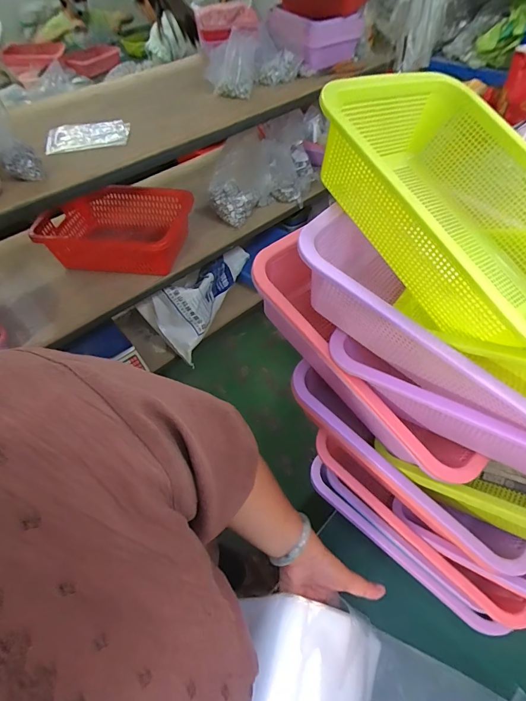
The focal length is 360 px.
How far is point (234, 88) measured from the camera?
1.104m

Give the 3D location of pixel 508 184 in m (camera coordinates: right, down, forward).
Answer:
(0.246, -0.167, 0.365)

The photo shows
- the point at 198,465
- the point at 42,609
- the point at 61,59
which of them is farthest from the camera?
the point at 61,59

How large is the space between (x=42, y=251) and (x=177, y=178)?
0.685 m

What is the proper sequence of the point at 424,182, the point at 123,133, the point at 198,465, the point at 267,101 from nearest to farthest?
the point at 198,465, the point at 424,182, the point at 123,133, the point at 267,101

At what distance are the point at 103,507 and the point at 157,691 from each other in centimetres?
9.8

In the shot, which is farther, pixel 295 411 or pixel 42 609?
pixel 295 411

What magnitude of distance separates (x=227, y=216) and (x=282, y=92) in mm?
431

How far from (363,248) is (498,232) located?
135 millimetres

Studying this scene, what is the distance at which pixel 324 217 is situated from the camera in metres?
0.324

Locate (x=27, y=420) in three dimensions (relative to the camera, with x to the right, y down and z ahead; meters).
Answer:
(-0.095, 0.028, 0.147)

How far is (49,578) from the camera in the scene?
0.148m

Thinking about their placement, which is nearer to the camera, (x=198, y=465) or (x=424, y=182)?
(x=198, y=465)

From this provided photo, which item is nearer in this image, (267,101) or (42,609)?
(42,609)

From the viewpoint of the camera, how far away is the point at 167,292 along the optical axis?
134.3cm

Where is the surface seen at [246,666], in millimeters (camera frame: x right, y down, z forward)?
(-11, 210, 242)

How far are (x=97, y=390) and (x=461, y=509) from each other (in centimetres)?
39.9

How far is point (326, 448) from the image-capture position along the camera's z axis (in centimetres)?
49.8

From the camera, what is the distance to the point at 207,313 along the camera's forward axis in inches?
56.89

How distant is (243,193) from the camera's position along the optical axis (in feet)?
4.425

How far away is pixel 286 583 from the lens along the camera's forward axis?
46.4cm

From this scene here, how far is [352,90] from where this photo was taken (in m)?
0.299

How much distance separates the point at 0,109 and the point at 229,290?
981 mm
